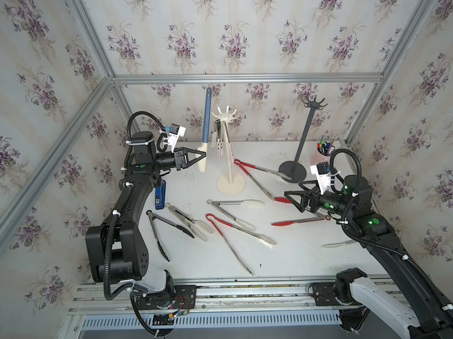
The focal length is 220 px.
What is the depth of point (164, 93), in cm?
104.9
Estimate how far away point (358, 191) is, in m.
0.54
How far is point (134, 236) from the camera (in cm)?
43.5
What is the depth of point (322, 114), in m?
1.17
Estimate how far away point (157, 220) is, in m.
0.93
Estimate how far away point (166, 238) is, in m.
0.88
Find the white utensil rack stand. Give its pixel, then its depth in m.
(230, 185), 1.044 m
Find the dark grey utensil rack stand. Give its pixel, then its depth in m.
(294, 171), 1.091 m
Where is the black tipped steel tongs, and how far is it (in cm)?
(153, 215), 93.2 cm
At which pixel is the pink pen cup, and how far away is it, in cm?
(324, 148), 104.4 cm
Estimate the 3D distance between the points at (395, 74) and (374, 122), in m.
0.23
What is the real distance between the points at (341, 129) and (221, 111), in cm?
79.9
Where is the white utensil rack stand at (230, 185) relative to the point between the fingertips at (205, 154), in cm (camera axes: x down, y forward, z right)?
13.8, 29.8, 7.1
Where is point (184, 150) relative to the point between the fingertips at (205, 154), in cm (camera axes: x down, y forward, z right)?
-1.1, -4.5, -6.0
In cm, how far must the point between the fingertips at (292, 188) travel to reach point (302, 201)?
8.7
